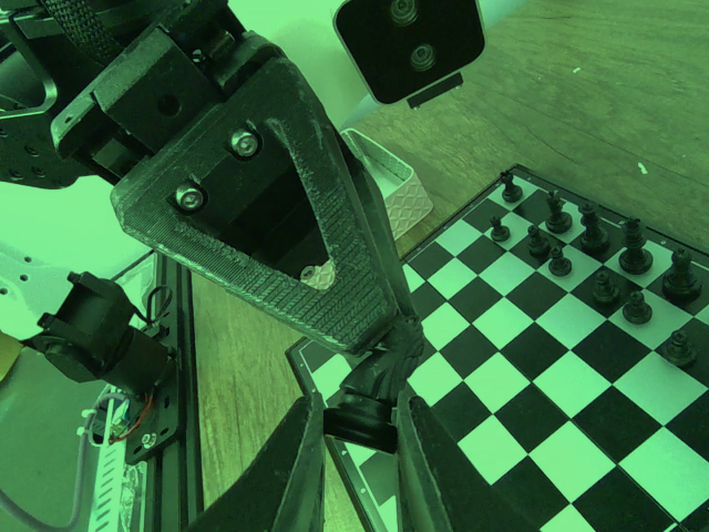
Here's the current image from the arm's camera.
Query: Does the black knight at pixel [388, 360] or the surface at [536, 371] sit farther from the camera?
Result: surface at [536, 371]
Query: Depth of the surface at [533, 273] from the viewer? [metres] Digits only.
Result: 0.325
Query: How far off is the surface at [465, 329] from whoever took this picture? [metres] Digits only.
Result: 0.324
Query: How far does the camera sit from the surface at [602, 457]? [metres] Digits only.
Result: 0.234
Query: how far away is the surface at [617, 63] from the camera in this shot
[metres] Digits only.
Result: 0.449
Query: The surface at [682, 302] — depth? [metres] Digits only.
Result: 0.262
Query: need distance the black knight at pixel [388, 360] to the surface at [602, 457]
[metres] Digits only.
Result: 0.207
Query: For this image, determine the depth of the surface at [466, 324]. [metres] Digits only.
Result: 0.327
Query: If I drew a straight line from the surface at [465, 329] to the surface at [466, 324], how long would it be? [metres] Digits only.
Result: 0.005
